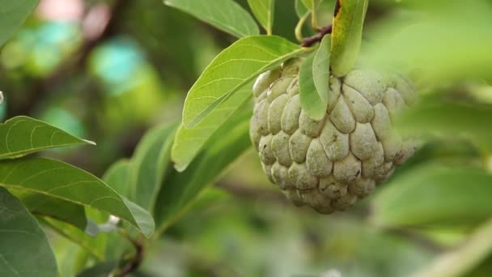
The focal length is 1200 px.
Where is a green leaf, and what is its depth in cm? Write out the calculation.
Pixel: (235, 73)
Edge pixels: (183, 111), (282, 38)
Span in the image = √((282 - 183)² + (111 - 38)²) = 123 px
Actual span ≈ 5.7 cm
Depth = focal length · actual span / span in the image = 1200 · 5.7 / 123 = 55.6 cm
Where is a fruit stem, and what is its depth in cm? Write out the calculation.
Pixel: (317, 36)
Edge pixels: (301, 45), (332, 26)
Span in the image = √((332 - 301)² + (45 - 26)²) = 36 px
Actual span ≈ 1.8 cm
Depth = focal length · actual span / span in the image = 1200 · 1.8 / 36 = 60.0 cm
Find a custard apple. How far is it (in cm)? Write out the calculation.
Pixel: (331, 139)
Edge pixels: (252, 141), (413, 139)
Span in the image = √((413 - 252)² + (141 - 139)²) = 161 px
Actual span ≈ 7.8 cm
Depth = focal length · actual span / span in the image = 1200 · 7.8 / 161 = 58.1 cm
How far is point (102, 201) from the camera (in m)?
0.56
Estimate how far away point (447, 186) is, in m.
0.61
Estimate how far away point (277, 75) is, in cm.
59.7
